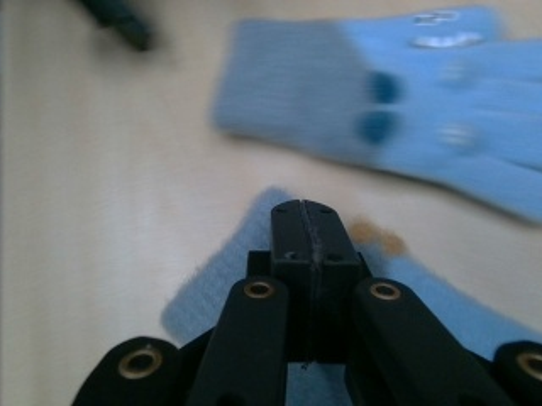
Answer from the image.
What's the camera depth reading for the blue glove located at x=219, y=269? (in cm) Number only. 12.6
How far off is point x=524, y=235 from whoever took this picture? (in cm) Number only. 11.6
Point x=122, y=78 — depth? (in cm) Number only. 17.1
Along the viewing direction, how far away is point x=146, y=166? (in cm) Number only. 14.8
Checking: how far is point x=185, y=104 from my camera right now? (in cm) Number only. 15.9
